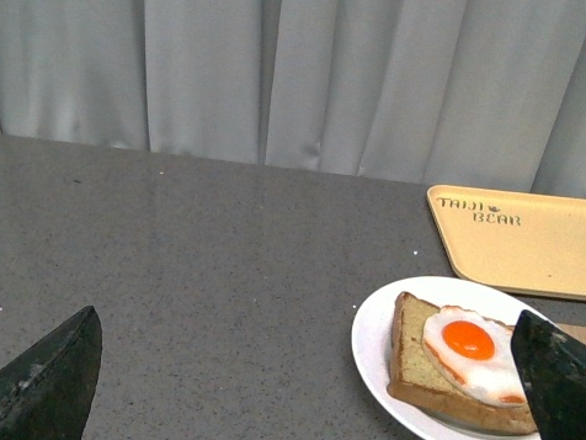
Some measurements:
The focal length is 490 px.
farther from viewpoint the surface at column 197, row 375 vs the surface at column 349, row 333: The surface at column 349, row 333.
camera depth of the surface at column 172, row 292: 489mm.
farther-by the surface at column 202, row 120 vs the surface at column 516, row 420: 351mm.
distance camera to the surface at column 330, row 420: 383mm.
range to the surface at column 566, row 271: 604mm.
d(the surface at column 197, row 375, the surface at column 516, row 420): 248mm.
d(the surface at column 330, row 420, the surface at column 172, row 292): 203mm.
